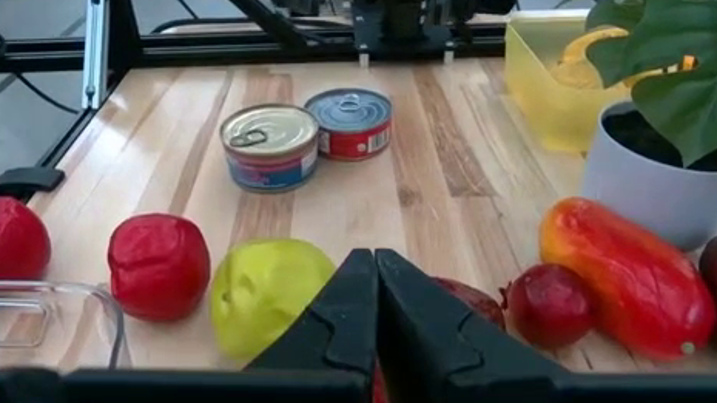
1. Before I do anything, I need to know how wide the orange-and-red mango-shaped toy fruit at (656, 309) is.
6.1 cm.
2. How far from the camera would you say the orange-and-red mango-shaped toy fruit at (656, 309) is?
27.0 cm.
